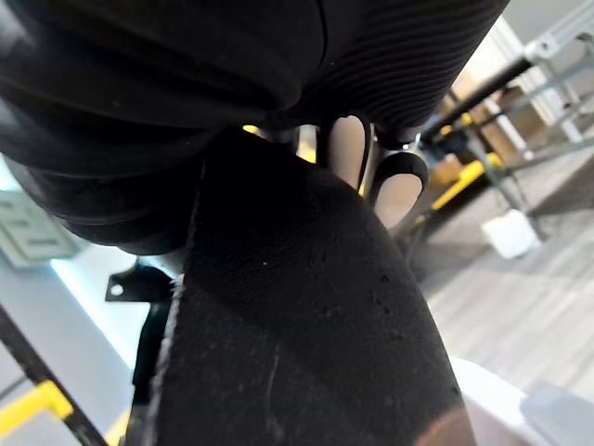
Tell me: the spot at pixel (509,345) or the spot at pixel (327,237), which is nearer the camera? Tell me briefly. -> The spot at pixel (327,237), by the look of it.
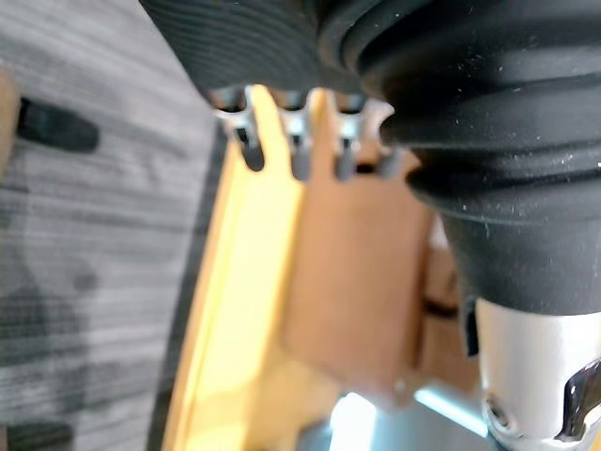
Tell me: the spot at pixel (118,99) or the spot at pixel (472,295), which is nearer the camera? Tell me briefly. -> The spot at pixel (472,295), by the look of it.
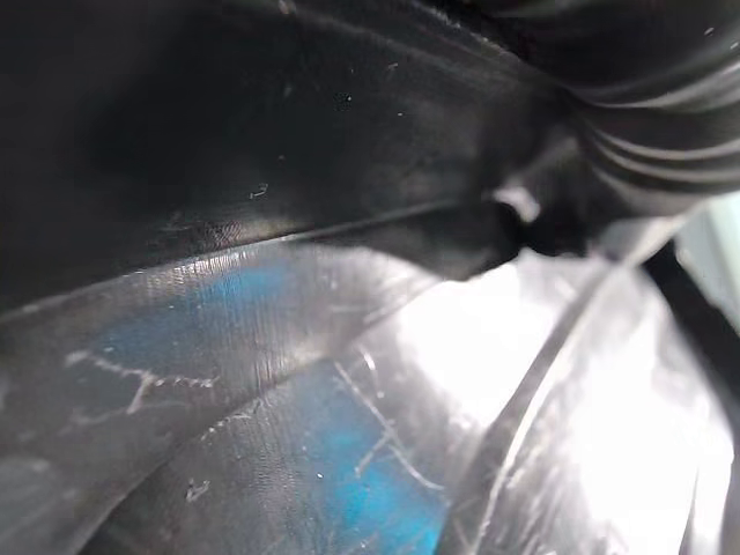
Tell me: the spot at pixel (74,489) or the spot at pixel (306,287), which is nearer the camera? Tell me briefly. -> The spot at pixel (74,489), by the look of it.
